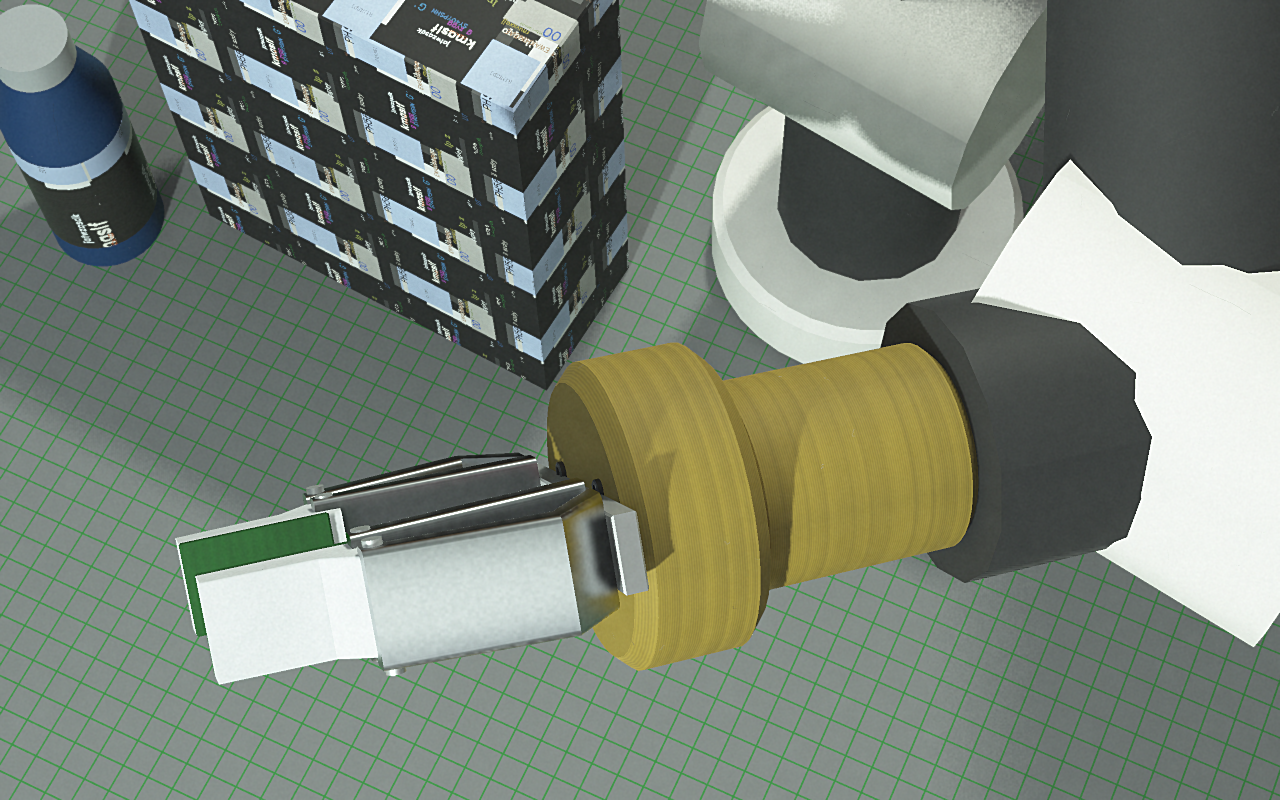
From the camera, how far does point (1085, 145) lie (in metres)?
0.541

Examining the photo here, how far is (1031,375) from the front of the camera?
1.692 feet

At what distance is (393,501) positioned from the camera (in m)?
0.528

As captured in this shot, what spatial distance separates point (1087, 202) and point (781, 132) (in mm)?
339

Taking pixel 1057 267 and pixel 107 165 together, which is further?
pixel 107 165

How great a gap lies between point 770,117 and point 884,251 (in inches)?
3.49

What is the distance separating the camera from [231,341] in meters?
0.865

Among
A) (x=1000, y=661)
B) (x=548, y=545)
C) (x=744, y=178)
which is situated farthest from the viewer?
(x=744, y=178)

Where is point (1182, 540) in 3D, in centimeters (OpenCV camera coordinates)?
(13.4, 3.5, 52.8)

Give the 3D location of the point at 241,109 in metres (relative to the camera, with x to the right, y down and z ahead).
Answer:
(-0.147, -0.107, 0.784)

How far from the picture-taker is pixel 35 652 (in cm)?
80.7

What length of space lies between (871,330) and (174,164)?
306mm

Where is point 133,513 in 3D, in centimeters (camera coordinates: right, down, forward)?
(-19.8, 4.4, 83.2)

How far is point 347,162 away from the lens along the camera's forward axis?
77.3 centimetres

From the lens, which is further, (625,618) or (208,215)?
(208,215)

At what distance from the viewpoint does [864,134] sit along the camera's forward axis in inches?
28.30

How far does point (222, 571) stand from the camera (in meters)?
0.470

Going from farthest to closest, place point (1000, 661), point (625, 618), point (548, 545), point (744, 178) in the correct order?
point (744, 178)
point (1000, 661)
point (625, 618)
point (548, 545)

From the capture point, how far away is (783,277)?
834mm

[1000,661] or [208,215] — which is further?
[208,215]

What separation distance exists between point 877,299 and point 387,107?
0.713 ft

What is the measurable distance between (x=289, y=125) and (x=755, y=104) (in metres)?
0.226

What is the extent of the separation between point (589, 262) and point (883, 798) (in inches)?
9.08
